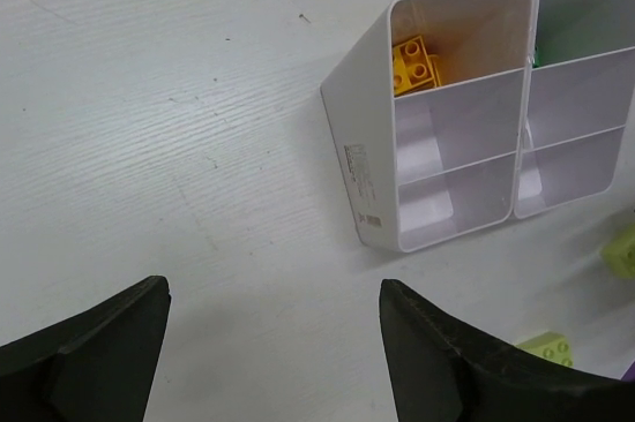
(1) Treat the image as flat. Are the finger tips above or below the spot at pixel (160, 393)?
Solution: above
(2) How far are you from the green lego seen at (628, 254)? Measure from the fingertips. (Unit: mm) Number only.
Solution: 426
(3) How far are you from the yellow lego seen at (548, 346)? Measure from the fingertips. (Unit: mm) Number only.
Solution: 361
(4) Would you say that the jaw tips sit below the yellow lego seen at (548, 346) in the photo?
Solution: no
